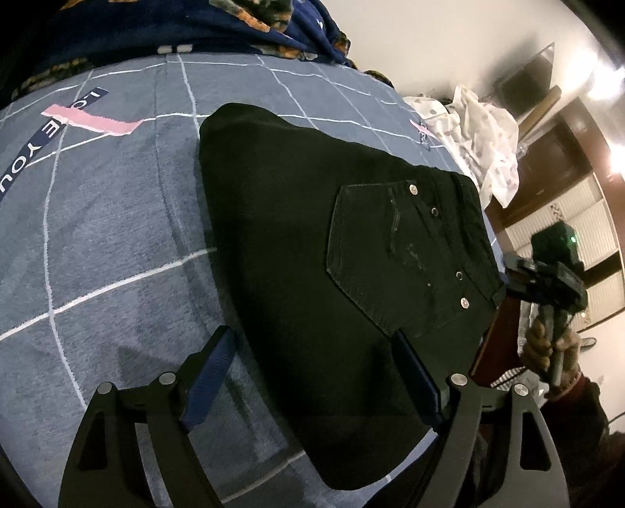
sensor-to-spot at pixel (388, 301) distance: 5.3 in
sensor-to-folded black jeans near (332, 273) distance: 4.9 in
